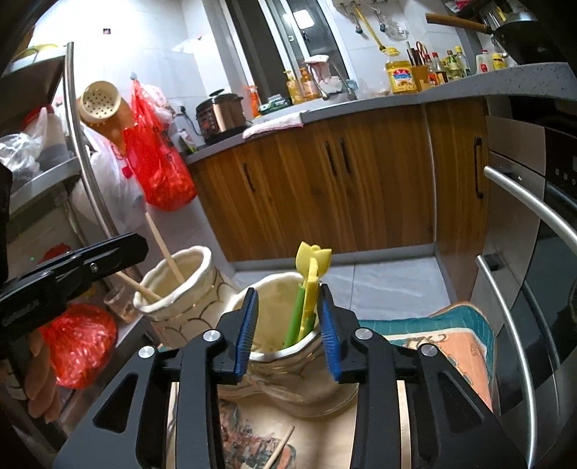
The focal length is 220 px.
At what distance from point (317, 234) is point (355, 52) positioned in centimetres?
117.3

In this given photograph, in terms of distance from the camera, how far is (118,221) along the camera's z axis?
60.9cm

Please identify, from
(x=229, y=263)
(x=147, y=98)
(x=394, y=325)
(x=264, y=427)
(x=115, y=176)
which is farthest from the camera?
(x=229, y=263)

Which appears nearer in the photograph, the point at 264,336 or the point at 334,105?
the point at 264,336

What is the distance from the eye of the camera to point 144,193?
723 millimetres

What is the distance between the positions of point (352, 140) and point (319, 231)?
1.524ft

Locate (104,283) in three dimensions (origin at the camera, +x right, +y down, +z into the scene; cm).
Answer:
(-69.3, 16.9, 60.8)

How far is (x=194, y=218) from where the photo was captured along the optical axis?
45.44 inches

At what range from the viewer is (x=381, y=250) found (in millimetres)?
1039

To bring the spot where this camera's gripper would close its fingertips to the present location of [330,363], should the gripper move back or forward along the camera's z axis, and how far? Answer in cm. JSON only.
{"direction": "back", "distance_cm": 5.3}

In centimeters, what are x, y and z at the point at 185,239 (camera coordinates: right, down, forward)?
(-54.4, 0.5, 107.6)

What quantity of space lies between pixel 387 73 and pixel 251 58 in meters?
1.020

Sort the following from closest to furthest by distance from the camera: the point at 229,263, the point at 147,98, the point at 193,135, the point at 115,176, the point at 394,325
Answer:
the point at 394,325
the point at 115,176
the point at 147,98
the point at 193,135
the point at 229,263

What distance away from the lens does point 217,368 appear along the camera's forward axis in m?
0.064

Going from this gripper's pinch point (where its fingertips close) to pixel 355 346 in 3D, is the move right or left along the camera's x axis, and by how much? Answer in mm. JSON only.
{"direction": "right", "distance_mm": 24}

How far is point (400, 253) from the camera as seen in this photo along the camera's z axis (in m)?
1.018

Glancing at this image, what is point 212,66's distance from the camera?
1.120 m

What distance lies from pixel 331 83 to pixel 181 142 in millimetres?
904

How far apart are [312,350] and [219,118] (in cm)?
119.5

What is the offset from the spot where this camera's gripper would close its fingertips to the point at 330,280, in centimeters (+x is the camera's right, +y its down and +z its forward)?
(20.9, 17.5, 97.2)

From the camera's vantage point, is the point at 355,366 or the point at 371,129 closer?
the point at 355,366

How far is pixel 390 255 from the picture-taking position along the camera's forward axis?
1.042 metres

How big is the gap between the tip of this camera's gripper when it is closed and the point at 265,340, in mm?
79

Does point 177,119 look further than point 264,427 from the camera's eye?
Yes

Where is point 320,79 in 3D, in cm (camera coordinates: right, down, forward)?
(17.0, -86.0, 97.4)

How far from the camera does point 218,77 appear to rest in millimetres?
1157

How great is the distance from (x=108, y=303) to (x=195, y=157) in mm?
862
